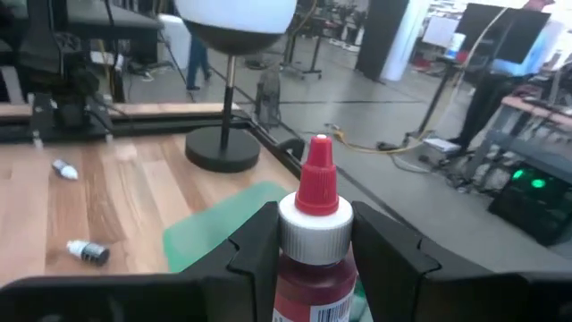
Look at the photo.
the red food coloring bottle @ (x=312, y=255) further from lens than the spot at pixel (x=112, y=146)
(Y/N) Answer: N
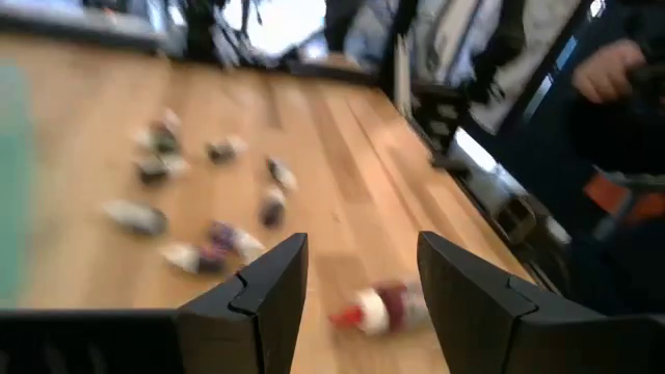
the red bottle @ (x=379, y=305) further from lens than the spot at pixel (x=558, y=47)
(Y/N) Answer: N
